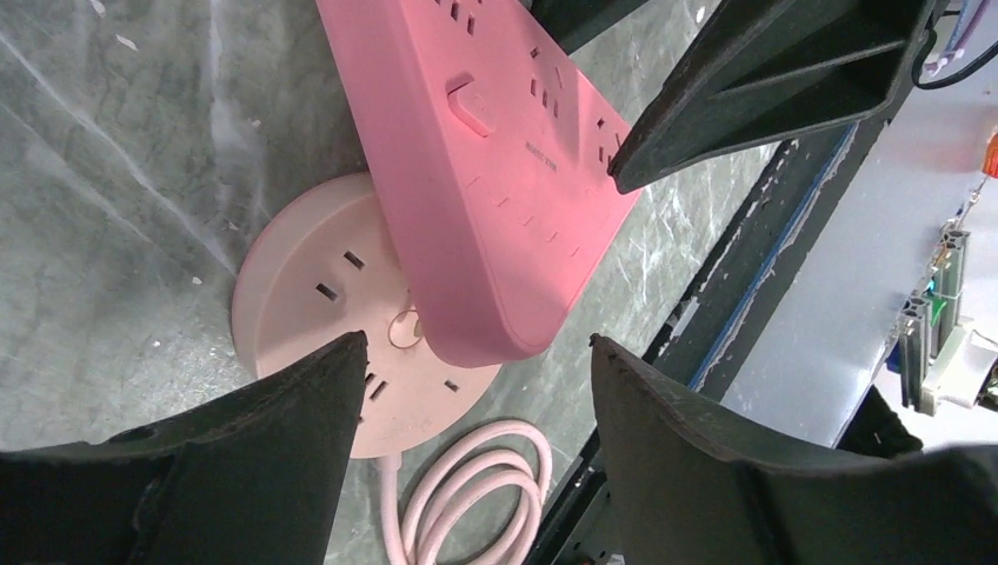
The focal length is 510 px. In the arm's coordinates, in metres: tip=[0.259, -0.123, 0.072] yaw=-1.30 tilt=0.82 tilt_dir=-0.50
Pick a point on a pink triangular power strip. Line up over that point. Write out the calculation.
Pink triangular power strip: pixel (493, 134)
Going straight down, the gripper lands at: (476, 345)
Gap right in the image ≈ 0.012 m
Gap up in the image ≈ 0.059 m
Image right, in the arm's axes = (cos(yaw), sin(yaw)) = (cos(-1.30), sin(-1.30)) = (0.267, -0.964)
Image up, in the arm's axes = (-sin(yaw), cos(yaw)) = (0.964, 0.267)
Move = gap right · image right + gap up · image up = 0.012 · (0.267, -0.964) + 0.059 · (0.964, 0.267) = (0.060, 0.004) m
New position = tip + move = (0.259, -0.123) + (0.060, 0.004) = (0.319, -0.119) m
Distance to move = √(0.060² + 0.004²) = 0.060 m
Lined up to begin with (within 0.02 m)? 0.060 ≥ 0.02, so no
